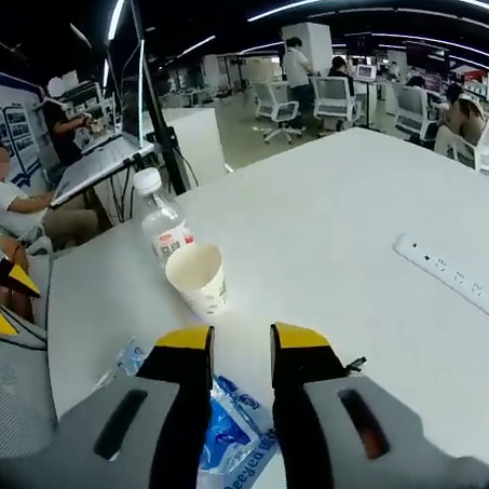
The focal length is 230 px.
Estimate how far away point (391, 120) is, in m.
3.521
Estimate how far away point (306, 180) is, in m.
0.513
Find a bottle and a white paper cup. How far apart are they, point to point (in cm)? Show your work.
Bottle: at (162, 216), depth ~ 25.0 cm
White paper cup: at (195, 265), depth ~ 25.8 cm
Gap in the image plane ~ 6.7 cm
Depth gap = 25.8 - 25.0 = 0.8 cm
Total distance = sqrt(gap in the image plane**2 + depth gap**2) = sqrt(6.7**2 + 0.8**2) = 6.7 cm
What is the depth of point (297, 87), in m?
2.775
